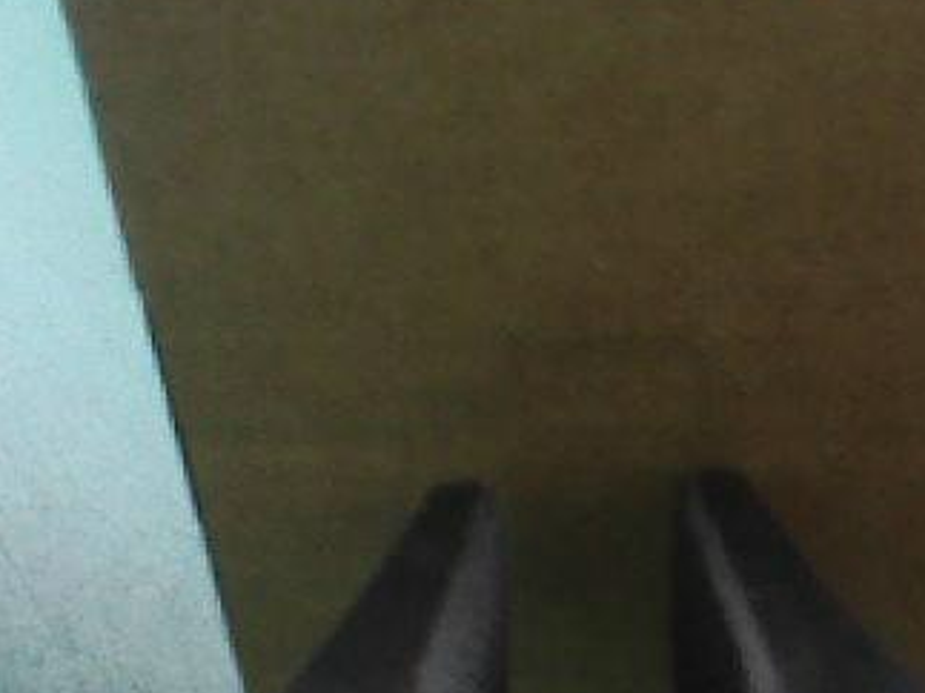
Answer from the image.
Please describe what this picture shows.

The picture shows two dark gripper fingers in front of a plain brown surface, with a pale bluish-white area along the left side.

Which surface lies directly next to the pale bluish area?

The flat brown surface lies directly next to the pale bluish area.

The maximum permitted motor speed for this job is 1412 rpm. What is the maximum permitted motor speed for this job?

1412 rpm

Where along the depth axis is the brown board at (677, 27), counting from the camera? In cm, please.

11.2

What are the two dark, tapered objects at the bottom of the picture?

The gripper's fingers

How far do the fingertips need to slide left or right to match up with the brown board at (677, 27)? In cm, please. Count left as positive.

-0.7

